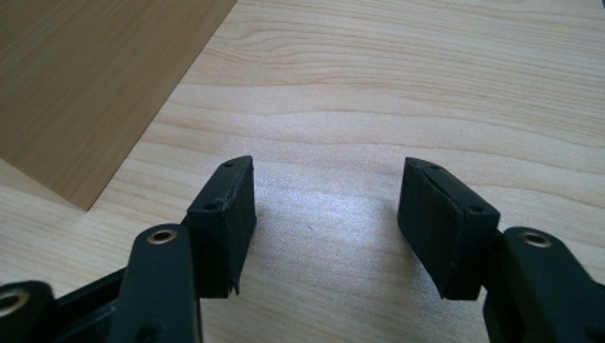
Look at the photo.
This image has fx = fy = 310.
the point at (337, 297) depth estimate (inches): 3.7
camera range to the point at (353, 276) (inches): 3.9
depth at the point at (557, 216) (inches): 4.2
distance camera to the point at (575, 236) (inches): 4.1
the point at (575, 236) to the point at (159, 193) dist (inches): 5.7
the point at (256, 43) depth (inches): 6.0
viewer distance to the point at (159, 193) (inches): 4.4
